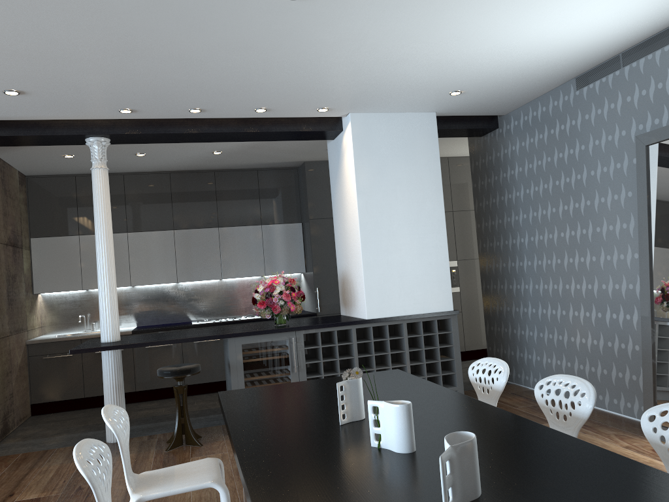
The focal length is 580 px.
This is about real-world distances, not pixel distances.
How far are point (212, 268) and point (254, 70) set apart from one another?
407 cm

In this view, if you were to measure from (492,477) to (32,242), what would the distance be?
23.6ft

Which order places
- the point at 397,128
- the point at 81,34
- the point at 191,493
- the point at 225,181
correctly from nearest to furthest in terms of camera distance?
the point at 81,34 < the point at 191,493 < the point at 397,128 < the point at 225,181

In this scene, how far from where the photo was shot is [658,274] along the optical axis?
4318 mm

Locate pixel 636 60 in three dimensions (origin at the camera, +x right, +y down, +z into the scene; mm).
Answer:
(2362, -1489, 4529)

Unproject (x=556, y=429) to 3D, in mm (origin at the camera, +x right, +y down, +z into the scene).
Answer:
(1042, 837, 2723)

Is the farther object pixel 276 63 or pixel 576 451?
pixel 276 63

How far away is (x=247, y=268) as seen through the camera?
8.10 metres

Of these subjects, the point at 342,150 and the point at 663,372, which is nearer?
the point at 663,372

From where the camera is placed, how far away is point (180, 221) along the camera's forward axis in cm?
792

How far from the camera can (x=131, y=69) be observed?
420 centimetres

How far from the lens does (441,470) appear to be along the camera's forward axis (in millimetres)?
1527

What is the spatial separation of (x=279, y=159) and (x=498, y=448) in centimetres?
611

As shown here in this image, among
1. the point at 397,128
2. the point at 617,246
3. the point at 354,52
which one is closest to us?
the point at 354,52

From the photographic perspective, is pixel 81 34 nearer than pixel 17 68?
Yes

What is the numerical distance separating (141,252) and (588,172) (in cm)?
555

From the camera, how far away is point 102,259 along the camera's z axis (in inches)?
217

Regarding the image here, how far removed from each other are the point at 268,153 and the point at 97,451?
17.9 ft

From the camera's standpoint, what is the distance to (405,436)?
6.90 feet

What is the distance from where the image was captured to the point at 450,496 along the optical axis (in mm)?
1580

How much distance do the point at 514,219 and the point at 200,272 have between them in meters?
4.18

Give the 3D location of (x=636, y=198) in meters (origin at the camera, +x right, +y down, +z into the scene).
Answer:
(2.41, -0.42, 4.62)

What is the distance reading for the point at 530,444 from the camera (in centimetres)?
208
